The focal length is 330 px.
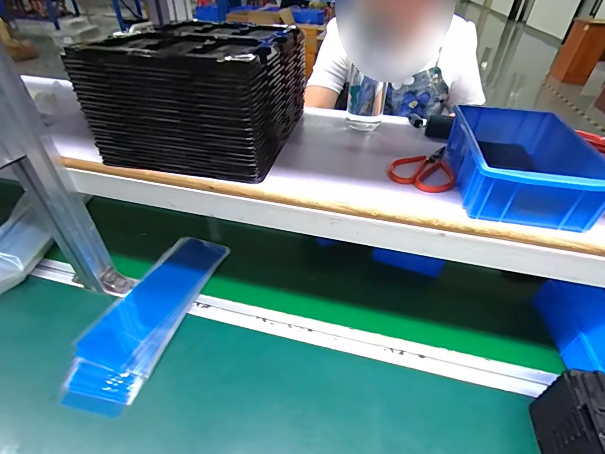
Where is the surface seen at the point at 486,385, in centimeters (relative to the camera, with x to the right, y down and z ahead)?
(25.1, 21.6, 44.7)

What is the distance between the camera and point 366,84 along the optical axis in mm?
482

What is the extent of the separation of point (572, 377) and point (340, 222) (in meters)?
0.304

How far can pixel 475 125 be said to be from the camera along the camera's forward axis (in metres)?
0.461

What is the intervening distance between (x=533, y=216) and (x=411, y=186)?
129 mm

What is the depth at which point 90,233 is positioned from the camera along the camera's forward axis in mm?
494

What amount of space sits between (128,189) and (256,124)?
203mm

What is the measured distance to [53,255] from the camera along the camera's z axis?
0.616 metres

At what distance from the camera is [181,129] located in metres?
0.375

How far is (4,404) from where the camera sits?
406 millimetres

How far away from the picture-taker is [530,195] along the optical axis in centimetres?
32.3

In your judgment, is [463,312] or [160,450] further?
[463,312]

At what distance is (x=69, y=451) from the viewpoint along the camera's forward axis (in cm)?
38.0

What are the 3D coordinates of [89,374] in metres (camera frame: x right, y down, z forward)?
(-0.286, 0.198, 0.441)

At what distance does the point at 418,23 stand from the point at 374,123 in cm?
42.2

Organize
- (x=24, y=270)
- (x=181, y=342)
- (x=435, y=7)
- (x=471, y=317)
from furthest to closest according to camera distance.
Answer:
(x=435, y=7) → (x=471, y=317) → (x=24, y=270) → (x=181, y=342)

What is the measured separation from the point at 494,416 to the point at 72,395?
0.536 metres

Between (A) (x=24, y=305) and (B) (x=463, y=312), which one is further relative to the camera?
(B) (x=463, y=312)

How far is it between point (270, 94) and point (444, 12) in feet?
2.056

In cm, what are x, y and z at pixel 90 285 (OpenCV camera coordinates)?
(-36.3, 10.0, 56.3)

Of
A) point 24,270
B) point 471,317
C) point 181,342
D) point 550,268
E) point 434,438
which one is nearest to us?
point 550,268

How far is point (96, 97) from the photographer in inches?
14.62

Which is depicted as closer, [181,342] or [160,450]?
[160,450]
